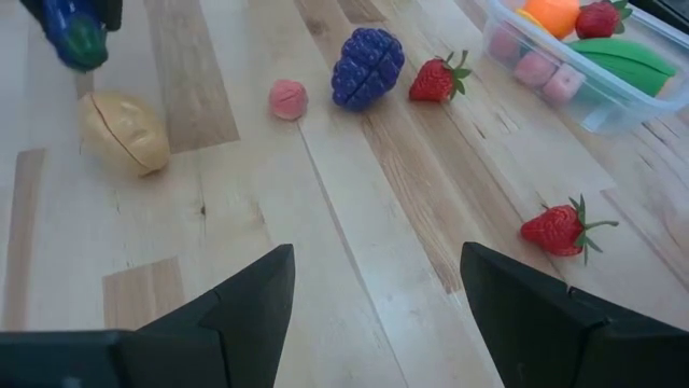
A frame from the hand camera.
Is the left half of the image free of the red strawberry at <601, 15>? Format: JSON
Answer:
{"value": "yes"}
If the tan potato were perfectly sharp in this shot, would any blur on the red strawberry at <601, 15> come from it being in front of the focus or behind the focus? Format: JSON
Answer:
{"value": "behind the focus"}
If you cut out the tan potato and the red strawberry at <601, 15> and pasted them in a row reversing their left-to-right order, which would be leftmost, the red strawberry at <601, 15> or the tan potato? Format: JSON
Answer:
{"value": "the red strawberry"}
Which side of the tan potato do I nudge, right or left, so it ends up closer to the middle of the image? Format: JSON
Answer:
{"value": "left"}
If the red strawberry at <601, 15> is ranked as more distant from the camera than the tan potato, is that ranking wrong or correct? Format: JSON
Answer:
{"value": "correct"}
